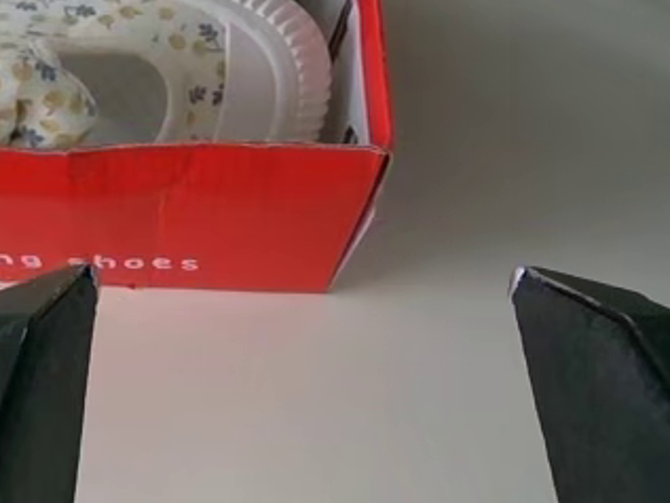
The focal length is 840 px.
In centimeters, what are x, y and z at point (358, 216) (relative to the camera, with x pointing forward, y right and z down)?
(21.3, 0.5, -0.9)

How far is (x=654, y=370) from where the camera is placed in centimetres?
7.5

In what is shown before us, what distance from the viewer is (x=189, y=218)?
0.204 m

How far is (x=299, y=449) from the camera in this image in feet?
0.771

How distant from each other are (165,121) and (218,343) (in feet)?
0.227

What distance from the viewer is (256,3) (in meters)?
0.223

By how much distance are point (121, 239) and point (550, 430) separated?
0.141 metres

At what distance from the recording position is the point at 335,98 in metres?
0.236

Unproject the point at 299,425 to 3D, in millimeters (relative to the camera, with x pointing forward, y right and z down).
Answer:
(238, -11, 50)

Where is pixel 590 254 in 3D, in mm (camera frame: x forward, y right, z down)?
(286, 84, 1)

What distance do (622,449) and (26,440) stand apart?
0.176 ft

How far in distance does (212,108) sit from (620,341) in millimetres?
157

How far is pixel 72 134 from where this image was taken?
0.175 metres

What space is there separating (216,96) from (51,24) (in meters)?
0.046

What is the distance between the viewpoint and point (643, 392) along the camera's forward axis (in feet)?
0.248

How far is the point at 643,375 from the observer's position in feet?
0.248

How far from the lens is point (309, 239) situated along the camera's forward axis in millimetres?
222

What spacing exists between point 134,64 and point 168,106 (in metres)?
0.014
